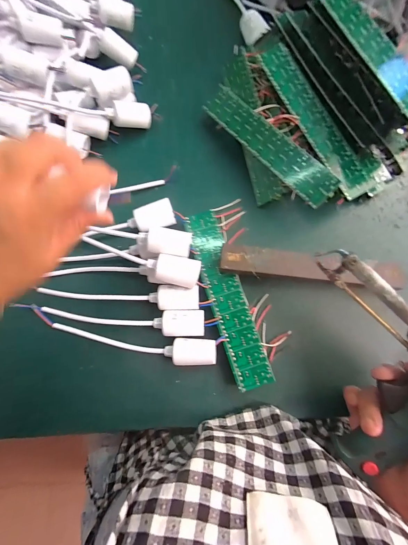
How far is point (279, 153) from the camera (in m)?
0.292
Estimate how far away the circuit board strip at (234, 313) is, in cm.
28.7
